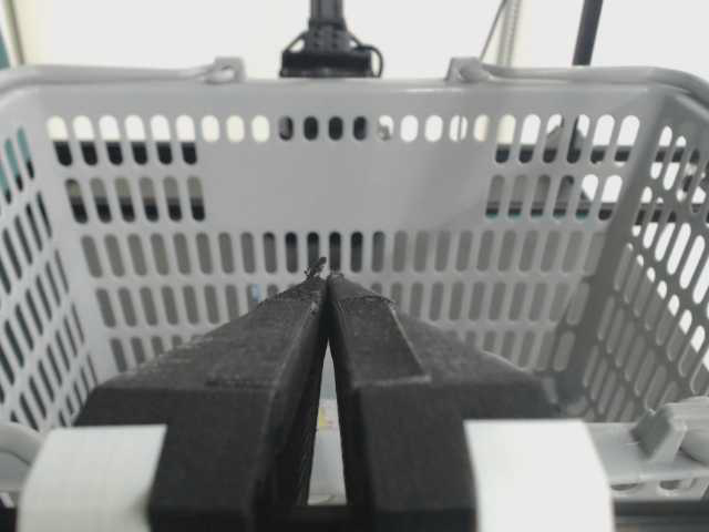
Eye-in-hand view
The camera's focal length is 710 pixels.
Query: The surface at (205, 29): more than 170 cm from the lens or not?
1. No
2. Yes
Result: 1. No
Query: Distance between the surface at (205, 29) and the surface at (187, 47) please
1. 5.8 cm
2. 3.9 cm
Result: 2. 3.9 cm
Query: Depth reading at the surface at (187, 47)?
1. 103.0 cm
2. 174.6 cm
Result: 1. 103.0 cm
